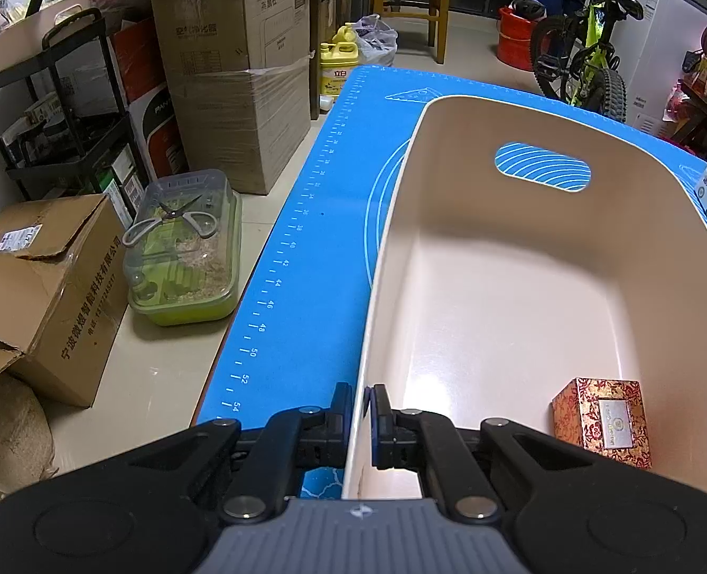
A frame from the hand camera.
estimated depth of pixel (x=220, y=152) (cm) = 95.5
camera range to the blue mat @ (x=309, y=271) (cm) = 30.0
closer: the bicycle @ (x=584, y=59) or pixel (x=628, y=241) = pixel (x=628, y=241)
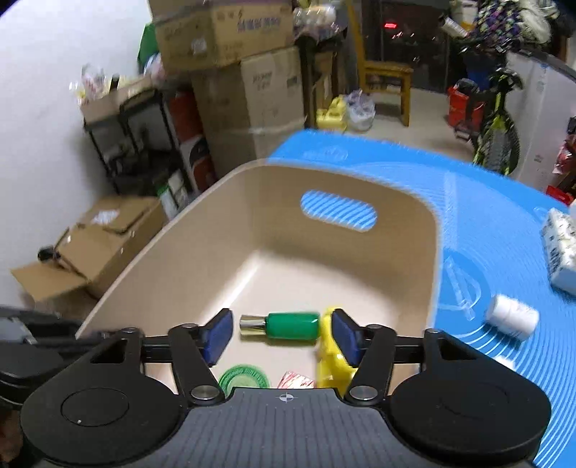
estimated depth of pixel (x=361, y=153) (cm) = 49.5
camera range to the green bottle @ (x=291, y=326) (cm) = 24.3
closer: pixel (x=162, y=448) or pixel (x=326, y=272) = pixel (x=162, y=448)
